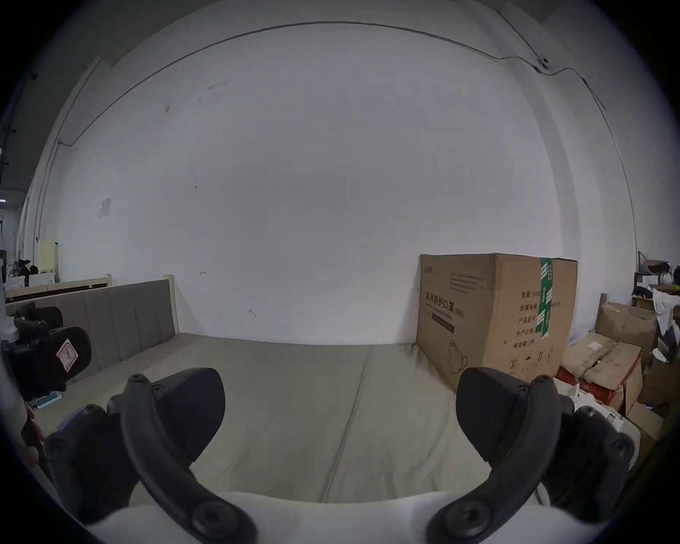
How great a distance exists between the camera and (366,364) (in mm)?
860

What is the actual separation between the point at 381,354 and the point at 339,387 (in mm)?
348

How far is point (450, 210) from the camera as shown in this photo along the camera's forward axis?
40.65 inches

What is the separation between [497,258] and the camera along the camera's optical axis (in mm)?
471

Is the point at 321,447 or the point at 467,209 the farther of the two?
the point at 467,209

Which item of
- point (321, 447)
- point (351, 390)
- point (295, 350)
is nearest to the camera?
point (321, 447)

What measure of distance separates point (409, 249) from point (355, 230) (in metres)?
0.302

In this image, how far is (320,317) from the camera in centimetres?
108.7

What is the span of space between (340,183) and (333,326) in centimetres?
76.3

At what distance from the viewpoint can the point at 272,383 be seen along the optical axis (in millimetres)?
676

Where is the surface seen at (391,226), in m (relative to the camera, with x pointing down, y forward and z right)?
(-0.242, 1.056, 0.270)

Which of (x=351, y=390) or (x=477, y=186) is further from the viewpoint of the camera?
(x=477, y=186)

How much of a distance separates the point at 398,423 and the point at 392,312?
662 mm

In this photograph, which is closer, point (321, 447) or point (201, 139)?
point (321, 447)

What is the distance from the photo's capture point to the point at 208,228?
105.5cm

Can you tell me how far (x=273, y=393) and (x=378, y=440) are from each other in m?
0.383

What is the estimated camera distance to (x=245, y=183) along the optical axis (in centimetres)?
104.0

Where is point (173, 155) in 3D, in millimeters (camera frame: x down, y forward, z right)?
(-840, 1017, -1195)

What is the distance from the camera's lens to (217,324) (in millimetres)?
1090

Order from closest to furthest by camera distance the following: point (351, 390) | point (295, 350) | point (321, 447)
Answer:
point (321, 447) < point (351, 390) < point (295, 350)

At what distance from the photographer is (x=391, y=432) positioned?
1.452 ft

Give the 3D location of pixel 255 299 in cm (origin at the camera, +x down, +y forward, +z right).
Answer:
(15.2, 108.2, -46.6)

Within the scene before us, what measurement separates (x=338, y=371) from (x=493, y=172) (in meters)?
1.452
